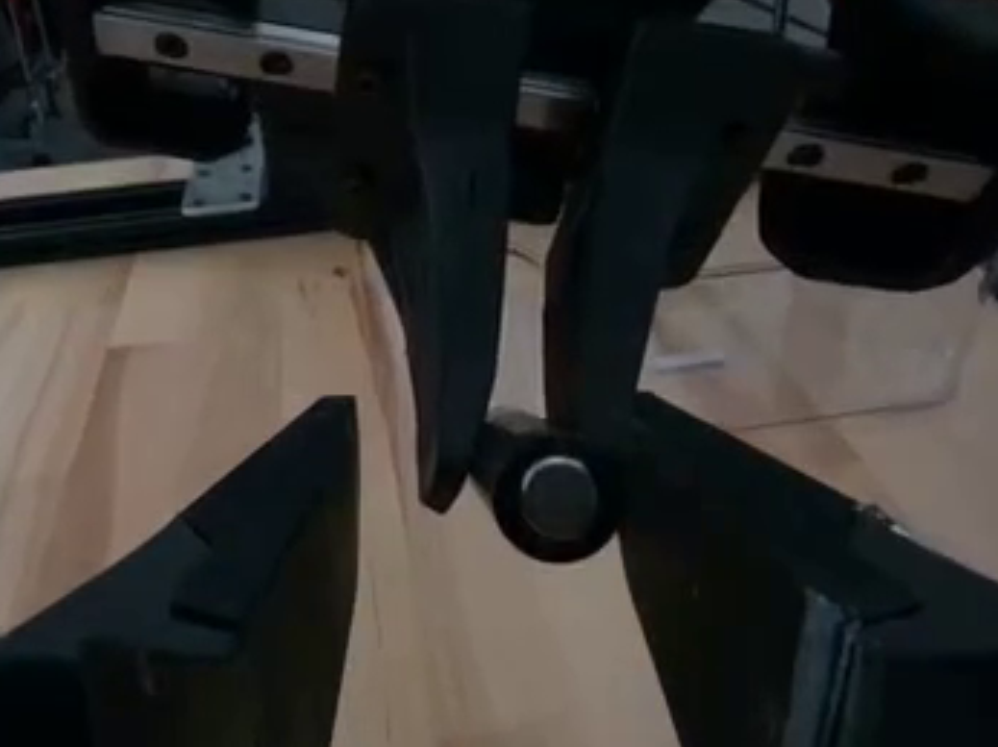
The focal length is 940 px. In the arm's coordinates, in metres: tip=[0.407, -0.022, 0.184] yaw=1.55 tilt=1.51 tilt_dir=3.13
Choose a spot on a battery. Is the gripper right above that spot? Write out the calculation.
Battery: at (555, 497)
Spot straight below the gripper: (471, 454)
Gap right in the image ≈ 0.009 m
Gap up in the image ≈ -0.009 m
Image right, in the arm's axes = (cos(yaw), sin(yaw)) = (cos(1.55), sin(1.55)) = (0.021, 1.000)
Image up, in the arm's axes = (-sin(yaw), cos(yaw)) = (-1.000, 0.021)
Move = gap right * image right + gap up * image up = 0.009 * (0.021, 1.000) + (-0.009) * (-1.000, 0.021) = (0.009, 0.009) m
Target = tip + move = (0.407, -0.022) + (0.009, 0.009) = (0.416, -0.013) m
Distance to move = sqrt(0.009^2 + 0.009^2) = 0.013 m
Lined up (within 0.02 m)? 0.013 < 0.02, so yes
